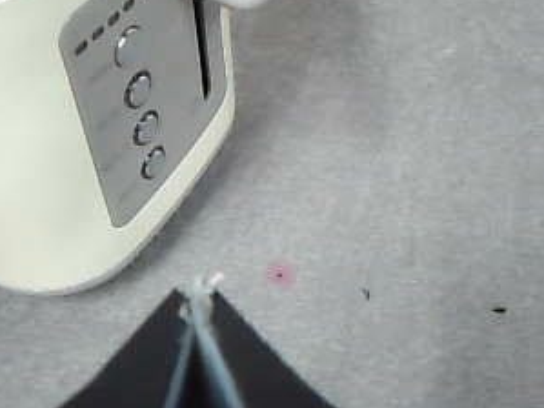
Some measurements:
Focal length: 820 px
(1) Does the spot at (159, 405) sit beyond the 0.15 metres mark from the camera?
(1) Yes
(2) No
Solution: (2)
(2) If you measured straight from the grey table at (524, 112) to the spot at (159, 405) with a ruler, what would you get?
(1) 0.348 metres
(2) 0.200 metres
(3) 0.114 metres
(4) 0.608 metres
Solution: (1)
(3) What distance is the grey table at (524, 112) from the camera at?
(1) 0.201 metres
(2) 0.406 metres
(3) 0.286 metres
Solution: (2)
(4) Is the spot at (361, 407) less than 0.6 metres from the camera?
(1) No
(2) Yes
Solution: (2)
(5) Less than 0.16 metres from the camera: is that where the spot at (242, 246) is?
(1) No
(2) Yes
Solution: (1)
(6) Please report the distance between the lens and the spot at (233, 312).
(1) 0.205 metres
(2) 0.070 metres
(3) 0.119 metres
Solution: (3)
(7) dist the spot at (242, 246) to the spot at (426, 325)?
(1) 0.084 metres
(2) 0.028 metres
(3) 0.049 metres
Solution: (1)
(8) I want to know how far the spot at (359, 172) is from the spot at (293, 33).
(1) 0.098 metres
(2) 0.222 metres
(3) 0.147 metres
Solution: (1)
